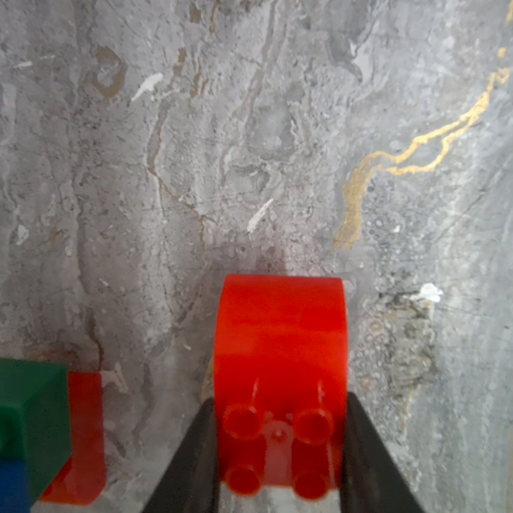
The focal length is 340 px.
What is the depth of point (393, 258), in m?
0.119
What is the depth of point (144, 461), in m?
0.136
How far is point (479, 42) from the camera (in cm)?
10.7
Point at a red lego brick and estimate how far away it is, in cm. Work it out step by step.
Pixel: (295, 341)
Endpoints: (214, 385), (346, 389)
Size in the image = sqrt((346 - 214)^2 + (389 - 385)^2) = 132 px
Real size ≈ 3.1 cm
Distance = focal length * real size / size in the image = 340 * 3.1 / 132 = 8.0 cm
